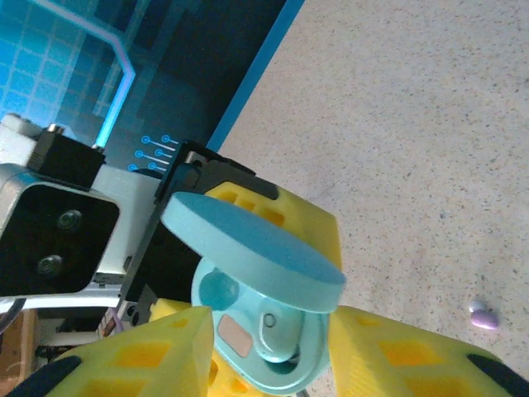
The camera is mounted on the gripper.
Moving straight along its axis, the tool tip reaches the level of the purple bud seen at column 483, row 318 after 148 millimetres.
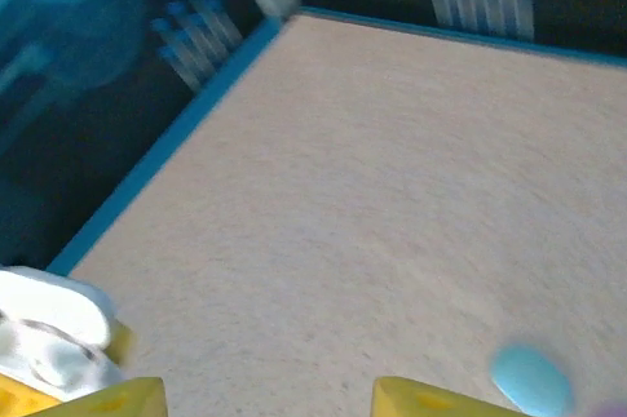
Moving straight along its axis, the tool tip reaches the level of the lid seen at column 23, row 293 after 91 millimetres.
